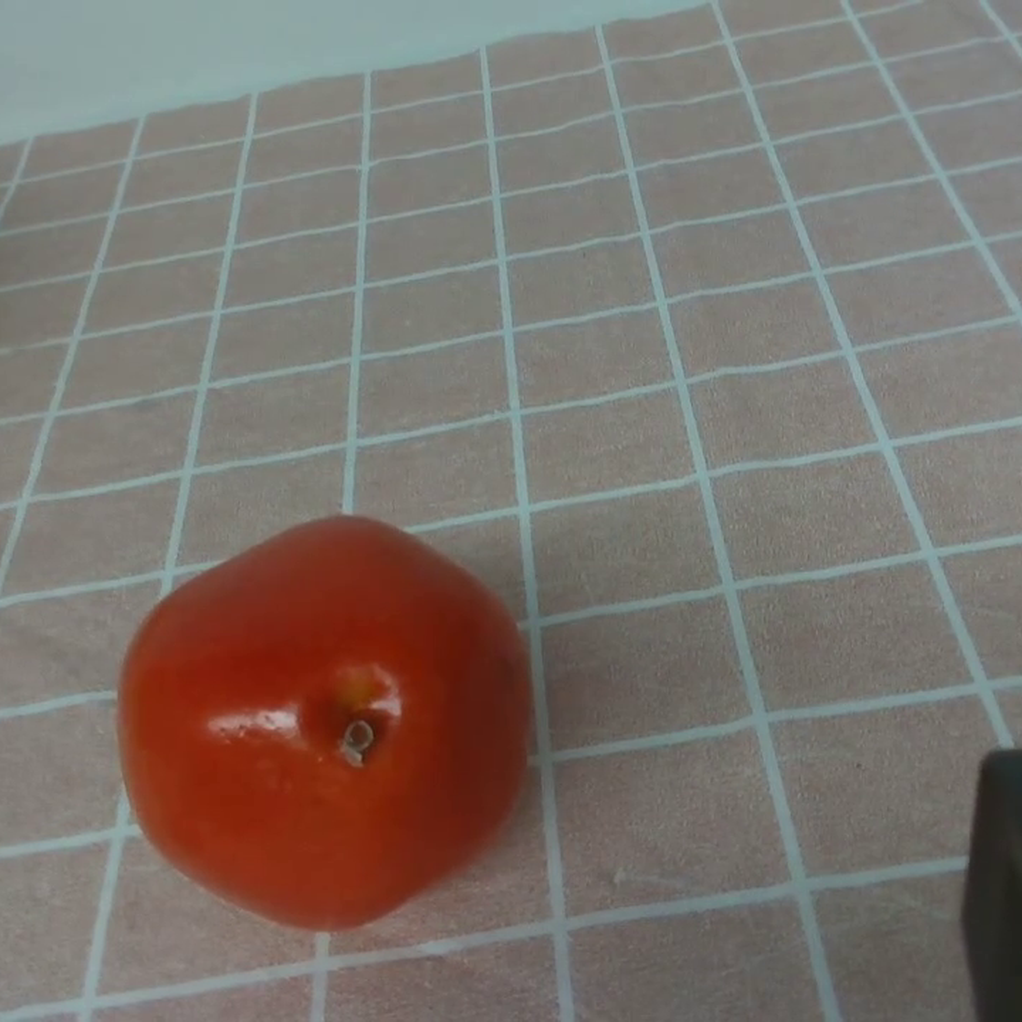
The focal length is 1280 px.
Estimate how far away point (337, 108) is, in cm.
53.0
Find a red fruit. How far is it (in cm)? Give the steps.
Location: (327, 686)
Edge pixels: (145, 833), (509, 614)
Size in pixels = √((509 - 145)² + (833 - 614)²) = 425 px
True size ≈ 7.8 cm
Depth = focal length · true size / size in pixels = 1280 · 7.8 / 425 = 23.5 cm
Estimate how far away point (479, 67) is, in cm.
53.4
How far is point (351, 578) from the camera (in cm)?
23.5
